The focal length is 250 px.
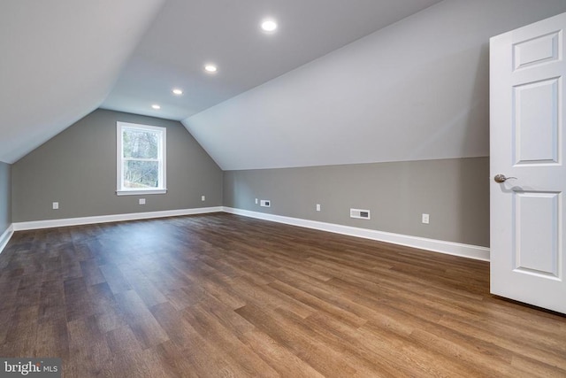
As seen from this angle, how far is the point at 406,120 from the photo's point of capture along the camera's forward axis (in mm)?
2982

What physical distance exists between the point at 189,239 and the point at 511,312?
3.64 m

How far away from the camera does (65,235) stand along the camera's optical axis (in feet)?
12.9

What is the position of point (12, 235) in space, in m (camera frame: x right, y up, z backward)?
(-4.32, -0.73, -3.94)

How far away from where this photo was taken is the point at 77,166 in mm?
4832

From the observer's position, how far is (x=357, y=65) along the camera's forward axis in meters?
2.74

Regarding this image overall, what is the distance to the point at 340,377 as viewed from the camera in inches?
44.7

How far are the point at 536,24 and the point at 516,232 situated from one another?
144 centimetres

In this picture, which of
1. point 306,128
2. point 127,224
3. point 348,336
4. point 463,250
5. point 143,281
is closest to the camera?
point 348,336

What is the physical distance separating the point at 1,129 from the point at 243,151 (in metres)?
3.79

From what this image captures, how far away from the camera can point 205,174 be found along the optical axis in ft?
21.7

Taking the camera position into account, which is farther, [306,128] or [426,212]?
[306,128]

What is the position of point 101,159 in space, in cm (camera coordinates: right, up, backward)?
(-374, 60, -509)

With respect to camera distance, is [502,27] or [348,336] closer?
[348,336]

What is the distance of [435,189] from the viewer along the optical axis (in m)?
3.16

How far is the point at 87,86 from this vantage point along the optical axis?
105 inches

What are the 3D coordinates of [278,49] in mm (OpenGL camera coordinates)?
(-52, 1499, -2648)

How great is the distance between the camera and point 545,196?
171 centimetres

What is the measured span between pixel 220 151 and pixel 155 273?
4144mm

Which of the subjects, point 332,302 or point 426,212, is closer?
point 332,302

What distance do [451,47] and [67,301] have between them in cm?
377

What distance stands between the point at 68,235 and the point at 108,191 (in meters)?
1.44

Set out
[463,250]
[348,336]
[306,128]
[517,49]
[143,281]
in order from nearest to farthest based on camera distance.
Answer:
[348,336], [517,49], [143,281], [463,250], [306,128]
